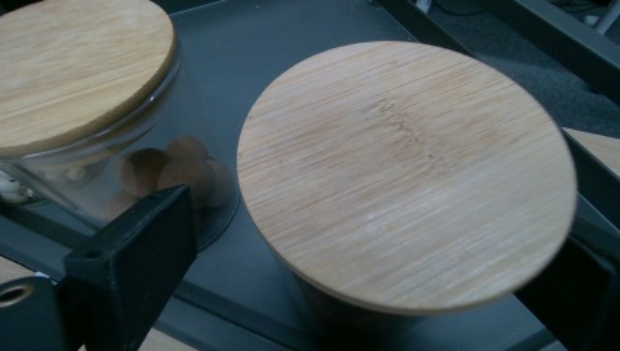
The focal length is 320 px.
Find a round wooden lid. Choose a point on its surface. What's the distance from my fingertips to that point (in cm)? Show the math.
Where the fingertips would meet: pixel (334, 193), depth ≈ 11.2 cm
Round wooden lid: pixel (405, 171), depth ≈ 6.3 cm
Ahead = object depth - fingertip depth = 6.3 - 11.2 = -4.9 cm
Right of the fingertips ≈ 1.0 cm
Down from the fingertips ≈ -0.7 cm
Straight-line distance = sqrt(ahead^2 + right^2 + down^2) = sqrt((-4.9)^2 + 1.0^2 + (-0.7)^2) = 5.0 cm
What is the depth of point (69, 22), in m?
0.097
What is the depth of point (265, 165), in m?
0.066
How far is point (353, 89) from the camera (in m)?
0.076
